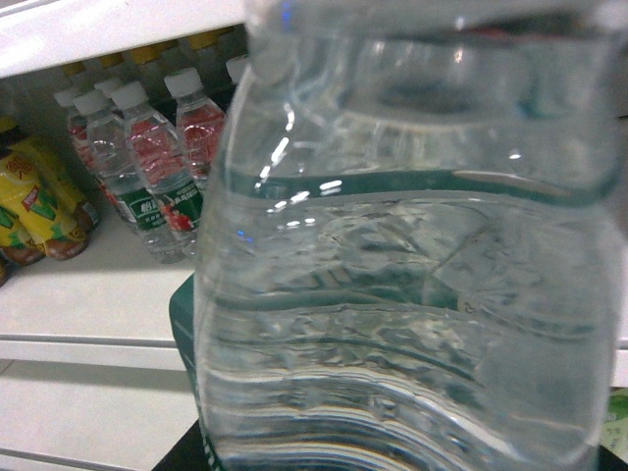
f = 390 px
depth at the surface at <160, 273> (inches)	20.4
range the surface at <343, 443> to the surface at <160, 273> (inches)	19.0
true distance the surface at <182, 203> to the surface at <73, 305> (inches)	8.7
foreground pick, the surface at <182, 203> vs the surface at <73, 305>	surface at <182, 203>
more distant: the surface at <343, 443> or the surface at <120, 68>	surface at <120, 68>
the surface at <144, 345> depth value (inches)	16.7
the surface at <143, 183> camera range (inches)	17.2
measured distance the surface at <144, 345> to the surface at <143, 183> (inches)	7.0
